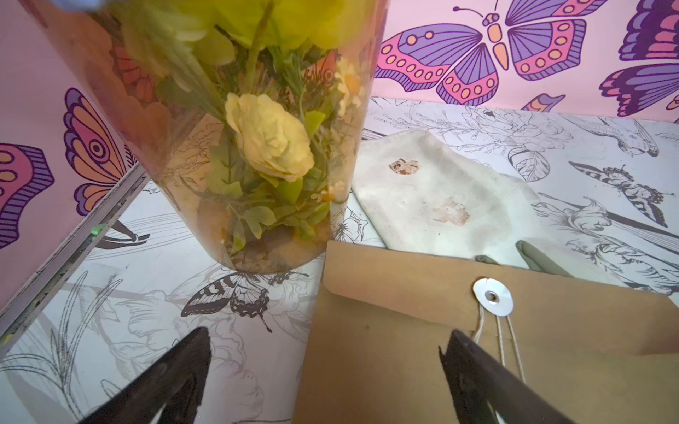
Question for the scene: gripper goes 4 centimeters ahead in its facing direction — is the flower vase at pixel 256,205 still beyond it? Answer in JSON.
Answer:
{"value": true}
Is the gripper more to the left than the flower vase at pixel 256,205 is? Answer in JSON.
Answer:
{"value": false}
